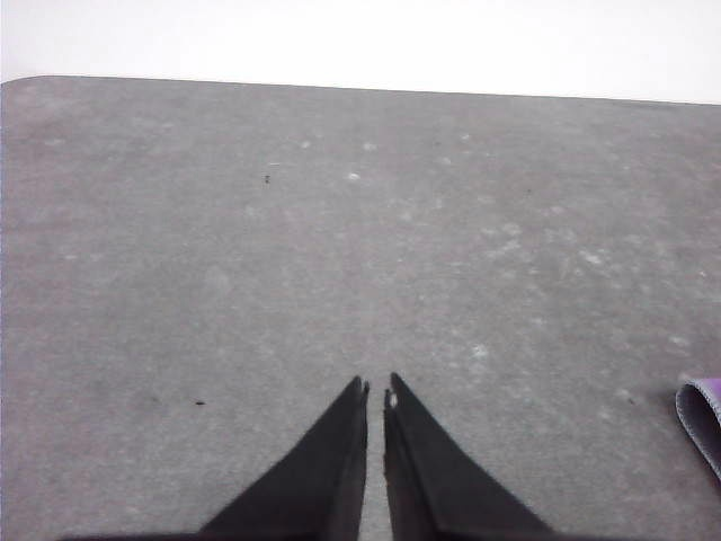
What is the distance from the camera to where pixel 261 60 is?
680 millimetres

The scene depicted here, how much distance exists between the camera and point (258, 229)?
1.285ft

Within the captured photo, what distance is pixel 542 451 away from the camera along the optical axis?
0.244m

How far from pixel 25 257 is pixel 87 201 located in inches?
3.19

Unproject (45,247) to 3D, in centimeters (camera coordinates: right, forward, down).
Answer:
(-22.6, 35.4, -1.5)

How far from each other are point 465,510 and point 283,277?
281 mm

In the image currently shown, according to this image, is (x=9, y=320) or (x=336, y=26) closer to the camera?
(x=9, y=320)

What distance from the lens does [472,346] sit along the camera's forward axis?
30.0 cm

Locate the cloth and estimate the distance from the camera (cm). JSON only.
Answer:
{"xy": [701, 415], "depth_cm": 25.9}

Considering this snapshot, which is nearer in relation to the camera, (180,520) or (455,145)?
(180,520)

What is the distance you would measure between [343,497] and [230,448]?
0.170m

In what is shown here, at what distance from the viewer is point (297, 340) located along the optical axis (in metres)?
0.294

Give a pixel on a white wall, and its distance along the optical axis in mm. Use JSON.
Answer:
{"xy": [361, 34], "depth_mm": 669}

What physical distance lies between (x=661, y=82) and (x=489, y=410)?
67.1 centimetres

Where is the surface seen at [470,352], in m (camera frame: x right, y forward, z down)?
(0.055, 0.297, 0.048)

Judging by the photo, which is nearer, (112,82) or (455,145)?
(455,145)

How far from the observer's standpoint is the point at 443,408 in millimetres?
261

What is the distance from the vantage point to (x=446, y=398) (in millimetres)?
267

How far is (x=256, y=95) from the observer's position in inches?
25.74
